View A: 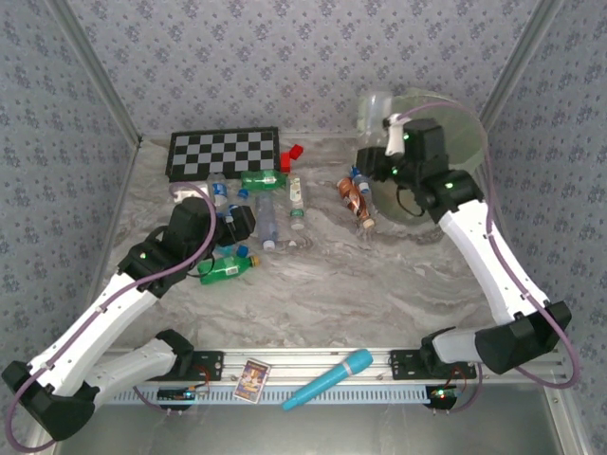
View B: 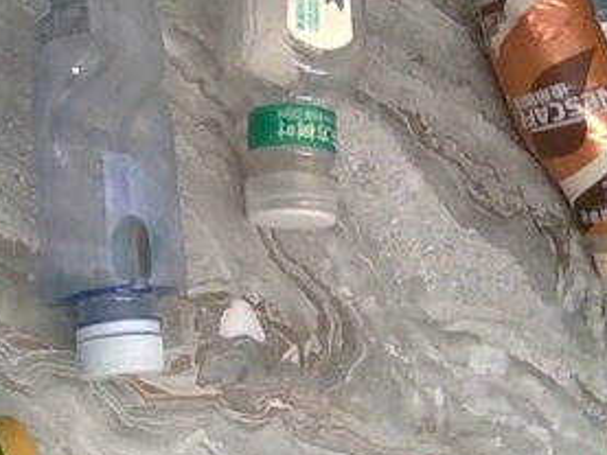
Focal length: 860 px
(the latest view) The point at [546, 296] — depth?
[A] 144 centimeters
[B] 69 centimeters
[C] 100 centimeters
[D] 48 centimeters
[D]
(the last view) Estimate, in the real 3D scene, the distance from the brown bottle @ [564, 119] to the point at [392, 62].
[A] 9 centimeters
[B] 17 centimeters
[A]
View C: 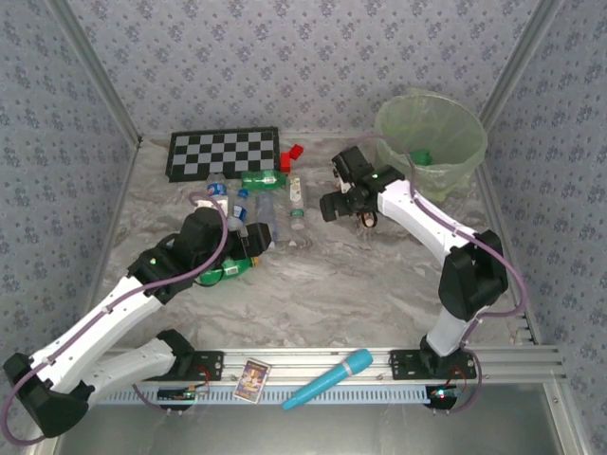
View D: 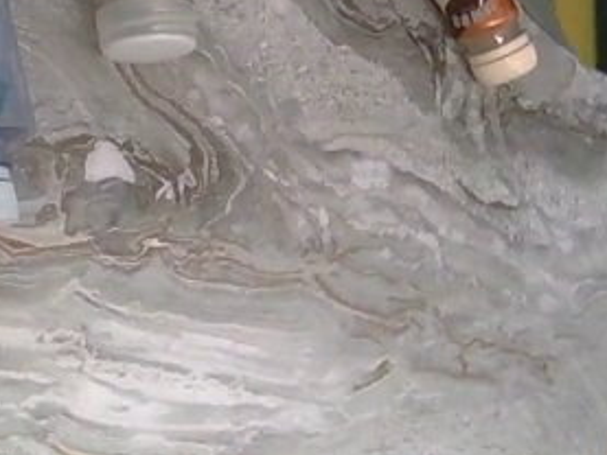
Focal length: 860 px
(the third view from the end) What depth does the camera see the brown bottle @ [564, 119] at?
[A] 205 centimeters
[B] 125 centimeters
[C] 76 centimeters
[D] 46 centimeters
[D]
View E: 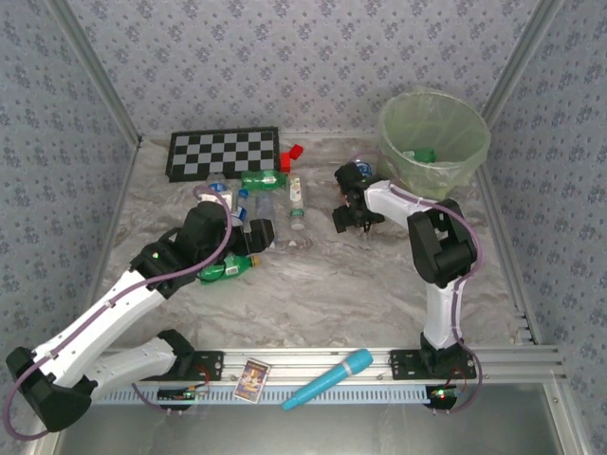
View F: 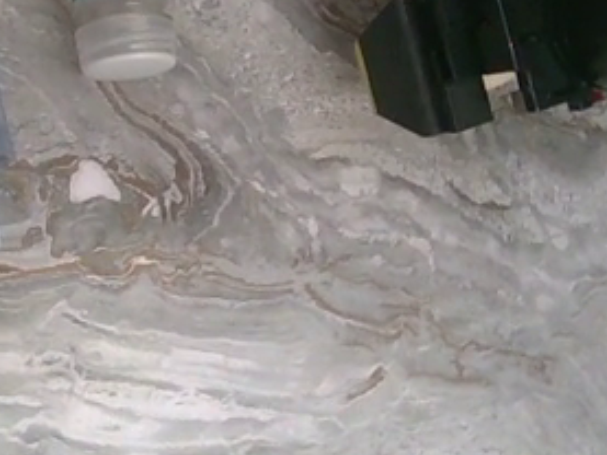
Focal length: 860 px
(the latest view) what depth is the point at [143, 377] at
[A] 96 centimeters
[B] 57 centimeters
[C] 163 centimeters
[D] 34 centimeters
[D]
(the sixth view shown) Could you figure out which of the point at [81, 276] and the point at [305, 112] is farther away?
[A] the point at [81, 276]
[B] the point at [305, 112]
[B]
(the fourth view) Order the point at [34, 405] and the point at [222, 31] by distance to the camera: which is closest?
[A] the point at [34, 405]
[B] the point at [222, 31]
[A]
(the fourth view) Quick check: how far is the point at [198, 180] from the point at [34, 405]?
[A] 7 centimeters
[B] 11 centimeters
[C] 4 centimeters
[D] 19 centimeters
[B]
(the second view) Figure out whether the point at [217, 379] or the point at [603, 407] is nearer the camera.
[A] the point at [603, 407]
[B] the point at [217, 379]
[B]
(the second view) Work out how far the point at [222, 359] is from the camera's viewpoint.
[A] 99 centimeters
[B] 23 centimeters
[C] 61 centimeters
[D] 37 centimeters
[D]
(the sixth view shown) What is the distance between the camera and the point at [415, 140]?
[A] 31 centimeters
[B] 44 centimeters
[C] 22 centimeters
[B]
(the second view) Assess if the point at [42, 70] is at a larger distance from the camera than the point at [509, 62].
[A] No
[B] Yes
[A]
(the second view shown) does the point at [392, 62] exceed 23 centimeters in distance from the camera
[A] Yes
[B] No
[A]
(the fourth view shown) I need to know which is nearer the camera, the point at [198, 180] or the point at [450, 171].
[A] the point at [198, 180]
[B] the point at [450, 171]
[A]
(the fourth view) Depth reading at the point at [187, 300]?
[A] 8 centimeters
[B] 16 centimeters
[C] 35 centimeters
[C]
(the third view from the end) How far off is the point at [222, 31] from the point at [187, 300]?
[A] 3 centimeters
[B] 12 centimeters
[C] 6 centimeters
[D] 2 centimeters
[B]
